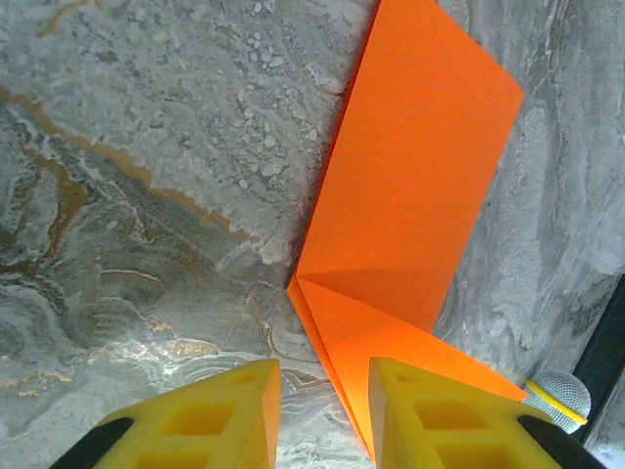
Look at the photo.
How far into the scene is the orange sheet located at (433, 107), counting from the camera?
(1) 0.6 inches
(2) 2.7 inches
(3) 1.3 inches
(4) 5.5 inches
4
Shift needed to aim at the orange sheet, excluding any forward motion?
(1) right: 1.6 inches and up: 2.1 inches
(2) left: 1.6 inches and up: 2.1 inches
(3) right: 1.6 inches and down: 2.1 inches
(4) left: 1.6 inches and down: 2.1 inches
1
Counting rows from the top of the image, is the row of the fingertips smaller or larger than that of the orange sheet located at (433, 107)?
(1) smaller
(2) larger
2
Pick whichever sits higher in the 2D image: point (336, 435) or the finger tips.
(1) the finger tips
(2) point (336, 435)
1
